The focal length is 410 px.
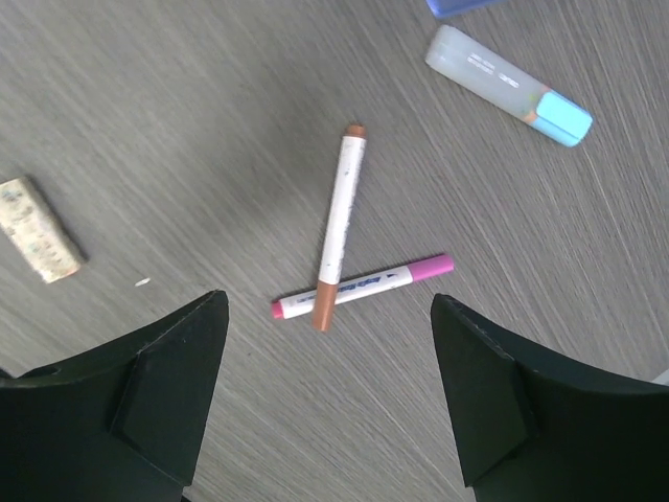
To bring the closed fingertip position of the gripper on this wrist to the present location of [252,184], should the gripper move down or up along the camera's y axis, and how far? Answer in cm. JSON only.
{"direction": "up", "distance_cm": 5.6}

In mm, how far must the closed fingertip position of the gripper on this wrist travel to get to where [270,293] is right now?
118

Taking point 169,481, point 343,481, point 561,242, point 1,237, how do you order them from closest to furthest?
point 169,481
point 1,237
point 561,242
point 343,481

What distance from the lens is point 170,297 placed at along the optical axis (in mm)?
247

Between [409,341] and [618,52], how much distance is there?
23.5 cm

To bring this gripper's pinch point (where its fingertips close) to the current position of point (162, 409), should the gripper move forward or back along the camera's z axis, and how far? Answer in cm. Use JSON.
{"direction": "back", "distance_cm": 5.5}

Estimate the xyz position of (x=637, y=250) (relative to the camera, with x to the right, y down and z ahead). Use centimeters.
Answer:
(23.6, 0.0, 31.8)

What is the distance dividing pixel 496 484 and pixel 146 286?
0.701 ft

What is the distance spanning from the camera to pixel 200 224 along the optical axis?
9.33 inches

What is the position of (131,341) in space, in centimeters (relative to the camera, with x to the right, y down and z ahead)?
(-4.8, 2.1, 9.5)

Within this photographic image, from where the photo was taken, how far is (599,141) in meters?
0.278

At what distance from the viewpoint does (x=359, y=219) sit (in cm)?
25.8

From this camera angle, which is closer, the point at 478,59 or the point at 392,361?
the point at 478,59

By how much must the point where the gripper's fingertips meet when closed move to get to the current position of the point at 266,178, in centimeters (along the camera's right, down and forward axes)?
(-3.8, -6.0, 8.7)

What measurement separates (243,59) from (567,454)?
0.218 meters

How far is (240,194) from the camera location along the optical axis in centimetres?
23.7

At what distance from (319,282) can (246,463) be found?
6.24 inches

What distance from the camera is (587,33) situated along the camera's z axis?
25.2 centimetres

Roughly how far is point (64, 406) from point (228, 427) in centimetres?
25.0

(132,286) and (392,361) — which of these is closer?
(132,286)

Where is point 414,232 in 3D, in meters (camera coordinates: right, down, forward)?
(0.052, -0.012, 0.270)

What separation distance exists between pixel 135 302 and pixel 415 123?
0.199m

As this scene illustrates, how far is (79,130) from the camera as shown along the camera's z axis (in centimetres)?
20.8

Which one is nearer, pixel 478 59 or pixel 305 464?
pixel 478 59

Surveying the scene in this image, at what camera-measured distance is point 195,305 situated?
0.411ft

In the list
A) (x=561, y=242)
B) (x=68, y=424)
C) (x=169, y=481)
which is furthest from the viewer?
(x=561, y=242)

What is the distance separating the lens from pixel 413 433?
32.8cm
